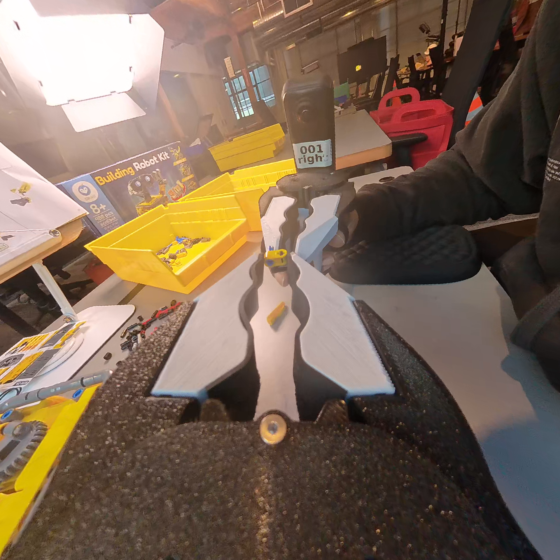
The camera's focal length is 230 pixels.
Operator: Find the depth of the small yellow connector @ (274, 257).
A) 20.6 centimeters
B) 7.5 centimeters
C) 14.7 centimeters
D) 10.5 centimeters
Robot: C
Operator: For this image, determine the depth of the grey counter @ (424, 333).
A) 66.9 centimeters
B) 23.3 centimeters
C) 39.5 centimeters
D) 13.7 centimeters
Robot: B
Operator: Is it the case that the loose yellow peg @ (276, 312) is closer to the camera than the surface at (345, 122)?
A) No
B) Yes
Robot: B
